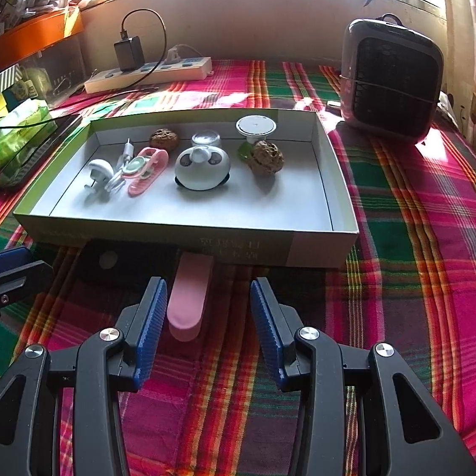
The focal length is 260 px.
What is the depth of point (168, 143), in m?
0.23
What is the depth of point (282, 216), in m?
0.18
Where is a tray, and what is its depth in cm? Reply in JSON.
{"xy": [293, 250], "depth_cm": 13.8}
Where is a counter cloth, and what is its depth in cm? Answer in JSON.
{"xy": [419, 231], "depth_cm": 15.4}
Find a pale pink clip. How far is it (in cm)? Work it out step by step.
Position in the image: (154, 172)
Endpoints: (128, 187), (162, 149)
Span in the image = √((162 − 128)² + (187 − 149)²) = 51 px
Real span ≈ 4.4 cm
Depth = focal length × real span / span in the image = 260 × 4.4 / 51 = 22.4 cm
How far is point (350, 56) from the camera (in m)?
0.20
